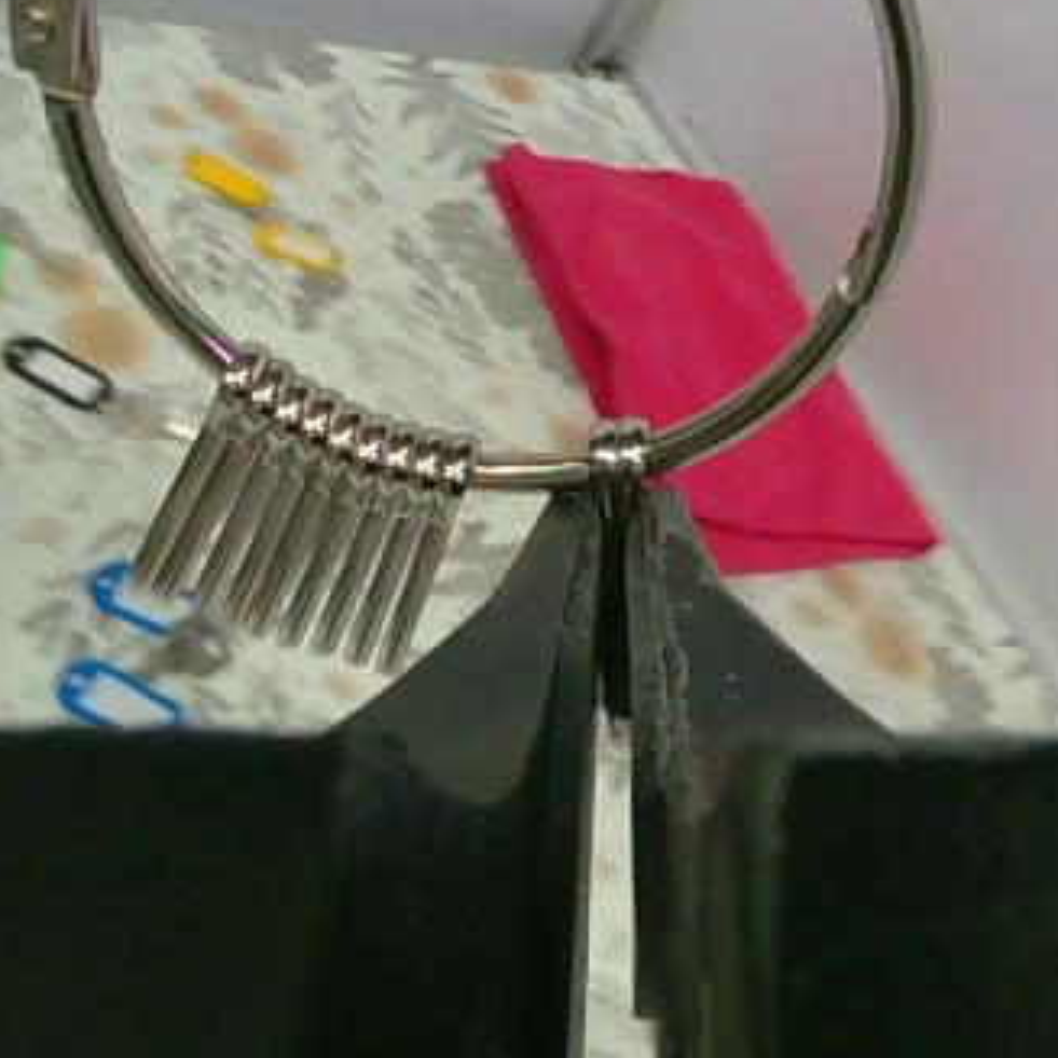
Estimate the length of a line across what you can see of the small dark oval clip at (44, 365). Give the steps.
Actual size ≈ 4.8 cm
Opposite edges: (5, 343), (106, 401)
Size in pixels = √((106 - 5)² + (401 - 343)²) = 116 px
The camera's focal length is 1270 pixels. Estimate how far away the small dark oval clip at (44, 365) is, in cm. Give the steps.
Distance = focal length · actual size / size in pixels = 1270 · 4.8 / 116 = 52.6 cm
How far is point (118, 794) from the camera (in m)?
0.033
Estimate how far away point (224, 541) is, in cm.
13.7
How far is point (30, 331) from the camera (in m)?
0.544
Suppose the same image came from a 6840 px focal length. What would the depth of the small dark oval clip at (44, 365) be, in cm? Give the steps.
Distance = focal length · actual size / size in pixels = 6840 · 4.8 / 116 = 283.0 cm
